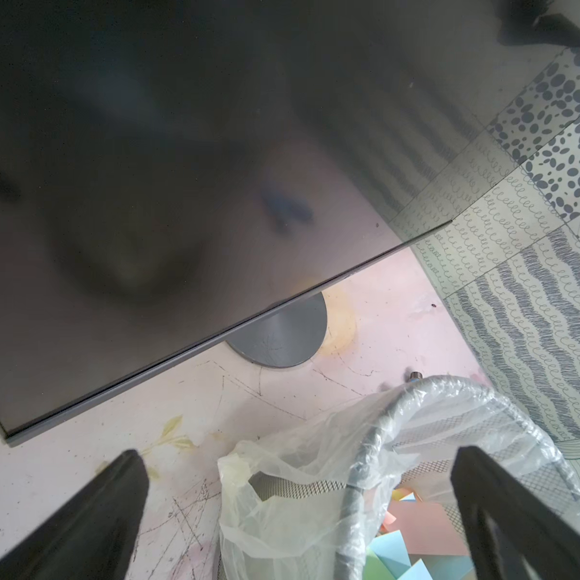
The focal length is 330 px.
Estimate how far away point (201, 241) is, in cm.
11.5
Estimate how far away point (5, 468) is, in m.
0.294
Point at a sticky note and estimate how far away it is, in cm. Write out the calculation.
Location: (430, 536)
Opposite edges: (427, 502), (427, 554)
Apparent size = 554 - 502 = 52 px
Actual size: about 4.6 cm
Distance = focal length * actual size / apparent size = 330 * 4.6 / 52 = 29.2 cm
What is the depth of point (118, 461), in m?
0.087
